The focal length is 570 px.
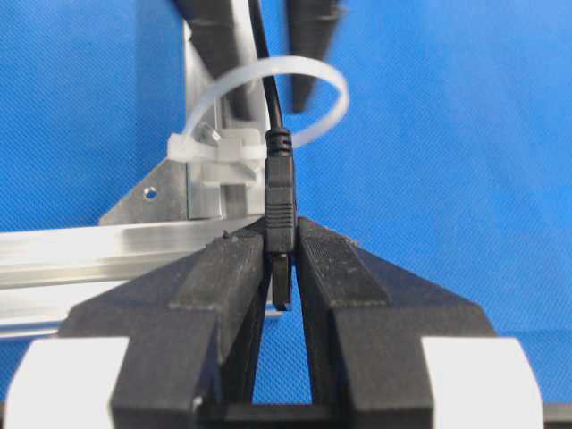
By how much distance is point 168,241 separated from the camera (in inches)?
7.28

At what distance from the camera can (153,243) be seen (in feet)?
0.60

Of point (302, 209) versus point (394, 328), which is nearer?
point (394, 328)

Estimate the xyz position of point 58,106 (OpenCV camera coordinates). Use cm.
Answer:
(-8.9, -4.2, 23.2)

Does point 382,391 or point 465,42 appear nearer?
point 382,391

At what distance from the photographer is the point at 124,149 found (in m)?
0.23

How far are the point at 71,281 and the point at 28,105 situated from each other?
0.09m

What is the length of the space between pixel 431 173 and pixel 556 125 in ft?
0.21

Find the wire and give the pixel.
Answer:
[268,71]

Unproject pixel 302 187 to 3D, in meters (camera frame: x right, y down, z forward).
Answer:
(0.010, -0.009, 0.226)

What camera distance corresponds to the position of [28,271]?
17.9 centimetres

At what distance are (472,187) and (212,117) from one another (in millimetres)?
109

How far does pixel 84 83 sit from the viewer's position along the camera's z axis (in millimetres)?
237

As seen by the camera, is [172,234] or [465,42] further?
[465,42]

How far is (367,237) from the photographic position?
220 mm

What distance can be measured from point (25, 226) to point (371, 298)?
16.9 cm

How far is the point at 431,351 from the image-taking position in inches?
2.69

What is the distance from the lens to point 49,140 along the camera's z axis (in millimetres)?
226
